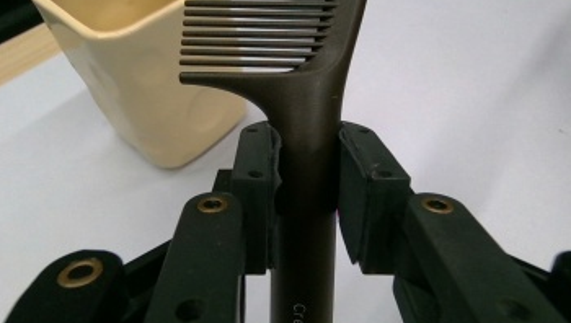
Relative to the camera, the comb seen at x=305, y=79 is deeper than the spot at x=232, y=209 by 0.023 meters.
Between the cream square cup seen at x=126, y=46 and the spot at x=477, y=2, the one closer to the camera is the cream square cup seen at x=126, y=46.
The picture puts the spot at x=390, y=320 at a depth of 0.184 meters.
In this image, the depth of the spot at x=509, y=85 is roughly 0.279 meters.
